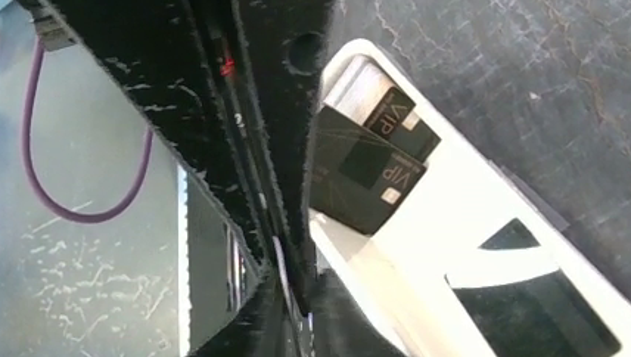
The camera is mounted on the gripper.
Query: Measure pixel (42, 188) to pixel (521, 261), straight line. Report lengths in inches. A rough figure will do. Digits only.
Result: 20
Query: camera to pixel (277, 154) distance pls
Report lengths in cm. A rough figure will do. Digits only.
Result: 13
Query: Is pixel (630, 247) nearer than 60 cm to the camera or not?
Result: yes
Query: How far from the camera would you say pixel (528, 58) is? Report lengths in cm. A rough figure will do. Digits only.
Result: 37
